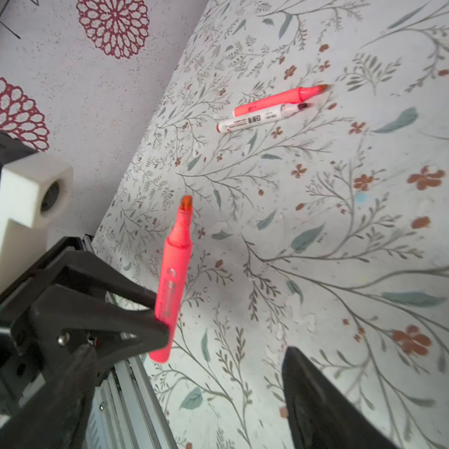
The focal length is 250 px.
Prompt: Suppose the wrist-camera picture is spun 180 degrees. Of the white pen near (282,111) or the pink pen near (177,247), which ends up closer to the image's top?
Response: the pink pen

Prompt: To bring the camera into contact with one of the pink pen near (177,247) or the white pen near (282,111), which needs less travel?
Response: the pink pen

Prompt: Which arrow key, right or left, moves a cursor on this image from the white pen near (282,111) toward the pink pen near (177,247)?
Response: left

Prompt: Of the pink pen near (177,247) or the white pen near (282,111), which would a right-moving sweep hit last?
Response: the white pen

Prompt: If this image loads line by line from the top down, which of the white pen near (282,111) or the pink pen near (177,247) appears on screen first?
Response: the white pen

